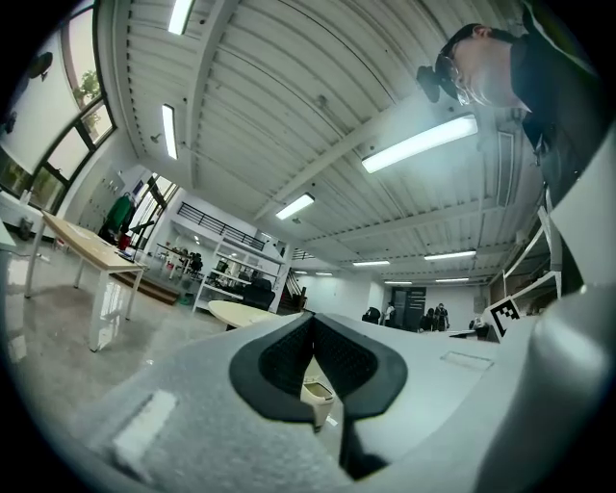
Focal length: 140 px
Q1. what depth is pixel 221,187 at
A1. 3209 mm

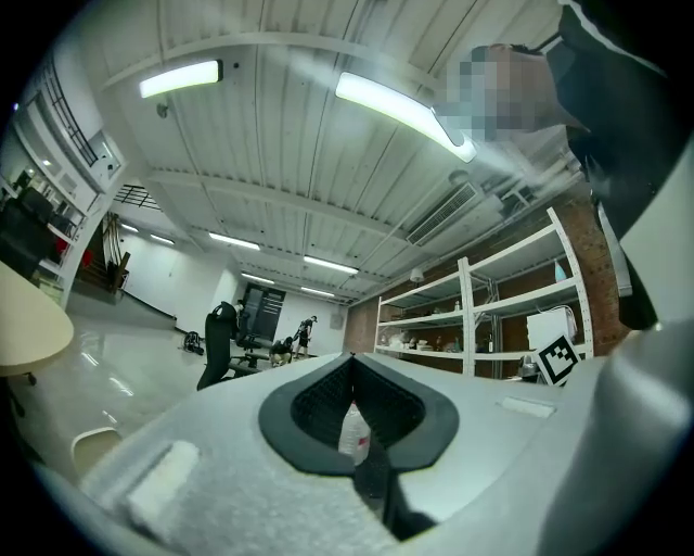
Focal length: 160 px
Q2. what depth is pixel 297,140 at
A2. 1503 mm

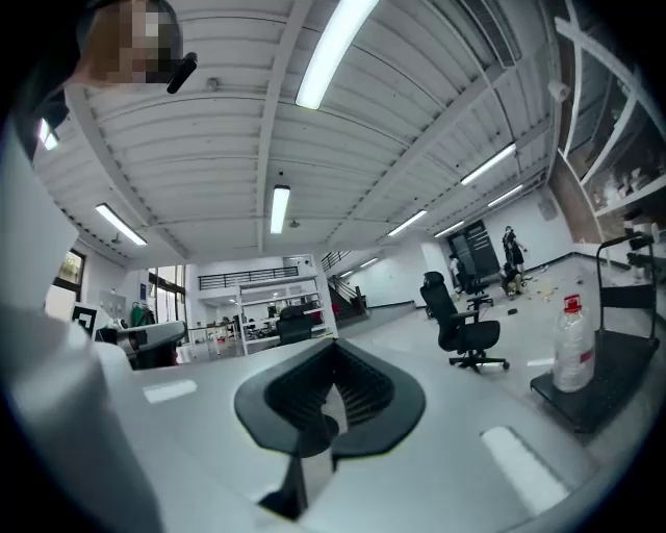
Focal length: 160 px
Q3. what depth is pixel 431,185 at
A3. 2979 mm

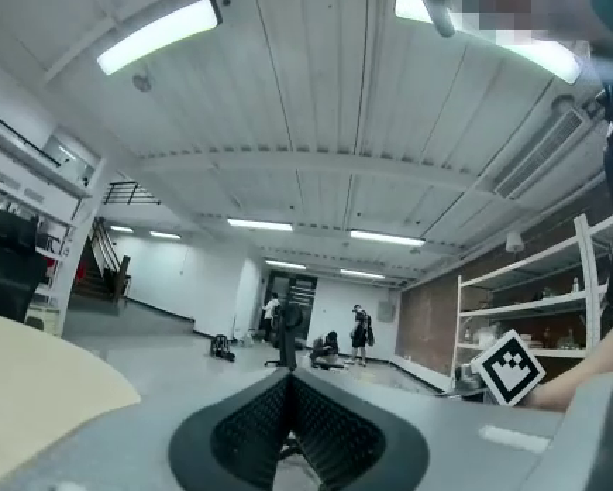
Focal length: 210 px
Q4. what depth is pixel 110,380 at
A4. 380 mm

